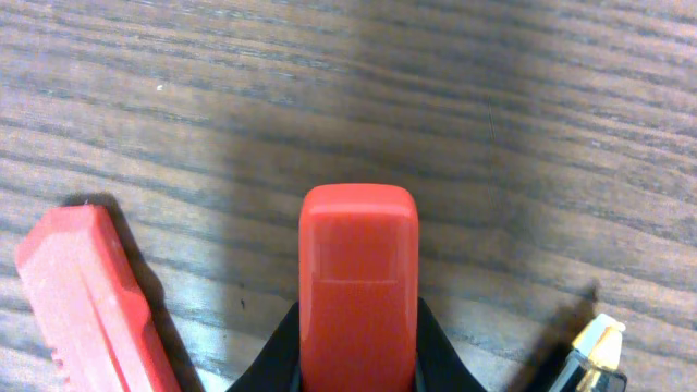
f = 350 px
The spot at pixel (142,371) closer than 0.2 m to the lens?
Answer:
Yes
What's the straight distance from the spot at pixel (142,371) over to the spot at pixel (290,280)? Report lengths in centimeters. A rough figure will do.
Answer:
4 cm
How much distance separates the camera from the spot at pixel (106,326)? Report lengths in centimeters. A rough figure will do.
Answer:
9 cm
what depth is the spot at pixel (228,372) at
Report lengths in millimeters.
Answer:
100 mm
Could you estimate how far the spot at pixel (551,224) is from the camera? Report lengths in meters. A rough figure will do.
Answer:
0.10 m
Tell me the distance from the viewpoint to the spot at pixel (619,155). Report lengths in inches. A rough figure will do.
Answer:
4 in
